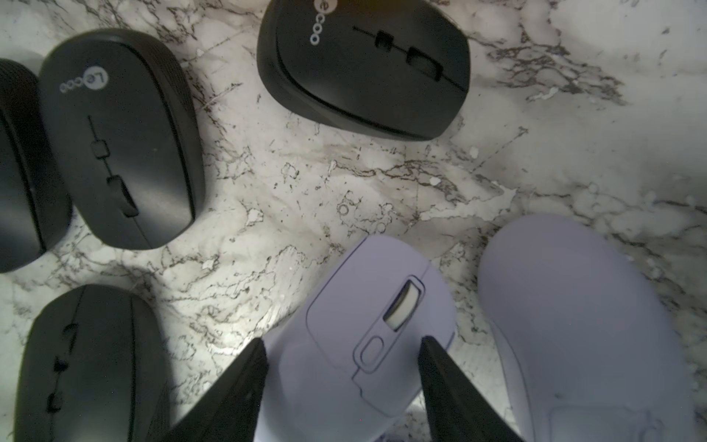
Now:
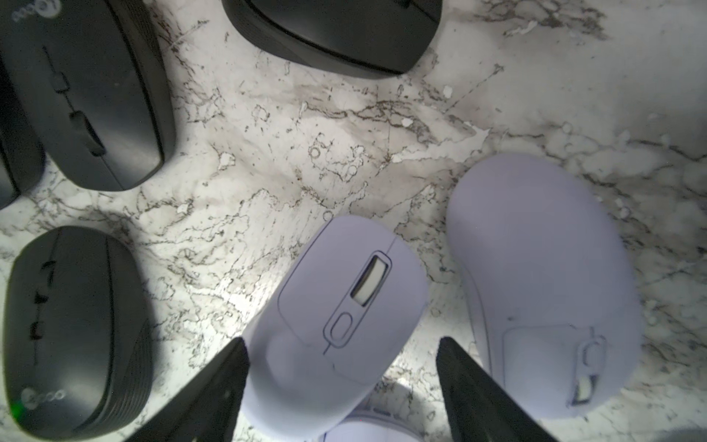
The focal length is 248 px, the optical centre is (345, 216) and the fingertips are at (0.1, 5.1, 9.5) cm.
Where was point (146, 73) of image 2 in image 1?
[182, 137]
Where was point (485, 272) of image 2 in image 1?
[526, 339]
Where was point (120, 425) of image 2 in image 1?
out of view
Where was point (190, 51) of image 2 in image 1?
[223, 111]
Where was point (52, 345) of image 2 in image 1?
[69, 415]
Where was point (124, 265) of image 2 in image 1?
[146, 324]
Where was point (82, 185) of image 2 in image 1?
[109, 244]
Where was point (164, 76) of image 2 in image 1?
[197, 134]
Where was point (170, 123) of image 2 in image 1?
[201, 181]
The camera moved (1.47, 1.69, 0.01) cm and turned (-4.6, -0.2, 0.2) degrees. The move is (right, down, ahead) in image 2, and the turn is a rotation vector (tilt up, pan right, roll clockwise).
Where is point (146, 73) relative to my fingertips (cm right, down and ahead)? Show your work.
Same point in image 1: (182, 137)
Lens distortion: small, but non-square pixels can throw off triangulation
Depth by eye ≈ 11.0 cm
Right of the camera ≈ -8.9 cm
Down from the camera ≈ -5.9 cm
Offset = (right, down, depth) − fingertips = (-8.9, -5.9, 11.0) − (0.1, 5.1, 9.5) = (-9.0, -11.0, 1.5) cm
Is that point where the fingertips would close? no
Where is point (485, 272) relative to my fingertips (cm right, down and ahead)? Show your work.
Same point in image 1: (526, 339)
Lens distortion: small
With the camera's turn undone = (526, 339) rotated by (4.6, 0.2, -0.2) degrees = (521, 315)
Disparity in y = 315 − 272 = 43 px
Pixels from centre = 315 − 216 = 99 px
Depth = (focal length × move down − pixels from centre × move ahead) / disparity = (248 × 1.69 − 99 × 0.01) / 43 = (419.12 − 0.99) / 43 = 418.13 / 43 = 9.7 cm
Right of the camera = (x − centre x) × depth / focal length = (485 − 345) × 9.7 / 248 = 5.5 cm
Down from the camera = (y − centre y) × depth / focal length = (272 − 216) × 9.7 / 248 = 2.2 cm
Offset = (right, down, depth) − fingertips = (5.5, 2.2, 9.7) − (0.1, 5.1, 9.5) = (5.4, -2.9, 0.2) cm
Is that point where the fingertips would close? no
